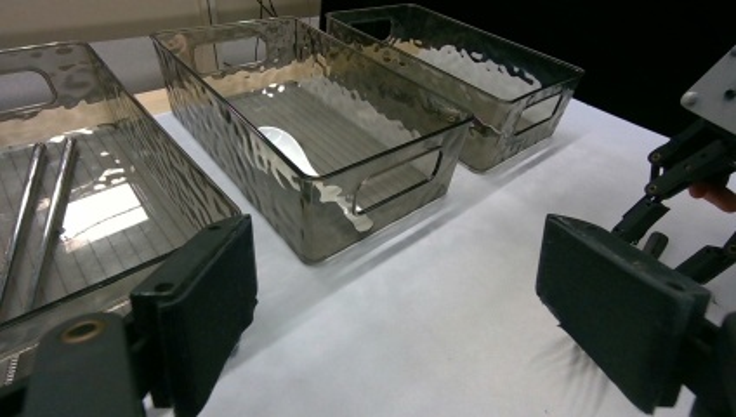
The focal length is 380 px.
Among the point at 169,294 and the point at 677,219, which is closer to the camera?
the point at 169,294

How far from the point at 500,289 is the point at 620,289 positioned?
0.669ft

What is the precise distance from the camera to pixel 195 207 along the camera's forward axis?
239mm

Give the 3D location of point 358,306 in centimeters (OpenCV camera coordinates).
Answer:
(-0.6, 6.2, 23.9)

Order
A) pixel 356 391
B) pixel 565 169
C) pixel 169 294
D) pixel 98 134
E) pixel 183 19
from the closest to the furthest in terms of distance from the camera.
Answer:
1. pixel 169 294
2. pixel 356 391
3. pixel 98 134
4. pixel 565 169
5. pixel 183 19

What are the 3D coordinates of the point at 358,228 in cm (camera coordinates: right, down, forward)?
(-0.7, 1.4, 26.6)

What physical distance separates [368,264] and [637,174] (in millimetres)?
326

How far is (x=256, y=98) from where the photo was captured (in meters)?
0.423

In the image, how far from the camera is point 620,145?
442 millimetres

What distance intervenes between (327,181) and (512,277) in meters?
0.155

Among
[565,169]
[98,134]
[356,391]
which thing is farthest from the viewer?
[565,169]

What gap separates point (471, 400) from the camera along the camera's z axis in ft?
0.666

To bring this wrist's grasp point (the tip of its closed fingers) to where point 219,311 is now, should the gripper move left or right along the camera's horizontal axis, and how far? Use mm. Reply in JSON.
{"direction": "left", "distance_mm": 40}

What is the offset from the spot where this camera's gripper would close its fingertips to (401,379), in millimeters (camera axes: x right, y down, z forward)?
(9, 87, 94)

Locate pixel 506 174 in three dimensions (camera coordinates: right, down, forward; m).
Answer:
(0.135, -0.033, 0.368)

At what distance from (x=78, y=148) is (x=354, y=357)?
0.972 feet

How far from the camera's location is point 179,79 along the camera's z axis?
12.65 inches

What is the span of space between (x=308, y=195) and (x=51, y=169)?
0.234 metres

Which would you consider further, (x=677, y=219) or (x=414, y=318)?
(x=677, y=219)

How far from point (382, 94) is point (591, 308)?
0.310m

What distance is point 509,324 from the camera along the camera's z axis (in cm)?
24.2

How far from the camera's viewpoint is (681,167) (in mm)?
246

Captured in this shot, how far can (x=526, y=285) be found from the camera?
0.875 feet

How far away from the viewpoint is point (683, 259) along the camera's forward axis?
30.6 cm

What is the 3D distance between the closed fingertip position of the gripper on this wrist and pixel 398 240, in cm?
17.3

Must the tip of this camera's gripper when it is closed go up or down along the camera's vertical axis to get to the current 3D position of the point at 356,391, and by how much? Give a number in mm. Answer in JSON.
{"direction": "down", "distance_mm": 90}
